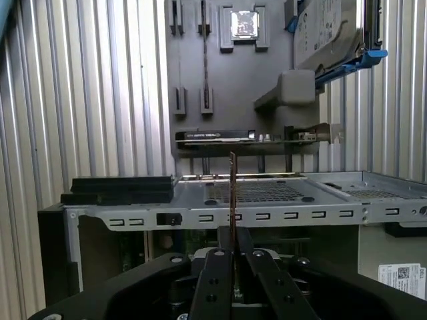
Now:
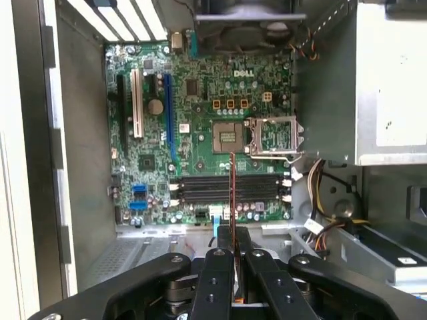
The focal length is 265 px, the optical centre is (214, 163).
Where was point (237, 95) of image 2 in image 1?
hidden
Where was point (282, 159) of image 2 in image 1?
hidden
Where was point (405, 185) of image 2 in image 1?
out of view
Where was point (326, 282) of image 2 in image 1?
on the gripper
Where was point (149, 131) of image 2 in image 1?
hidden
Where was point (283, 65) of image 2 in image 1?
hidden
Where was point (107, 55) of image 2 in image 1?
hidden
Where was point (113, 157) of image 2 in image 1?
hidden
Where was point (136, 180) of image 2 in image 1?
hidden
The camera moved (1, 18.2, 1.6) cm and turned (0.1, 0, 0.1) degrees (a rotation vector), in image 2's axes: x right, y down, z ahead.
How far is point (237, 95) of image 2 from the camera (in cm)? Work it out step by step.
In image 1: hidden, so can't triangulate
Depth by eye ≈ 35.0 cm
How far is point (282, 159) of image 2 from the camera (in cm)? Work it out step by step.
In image 1: hidden, so can't triangulate
Depth by eye ≈ 34.3 cm
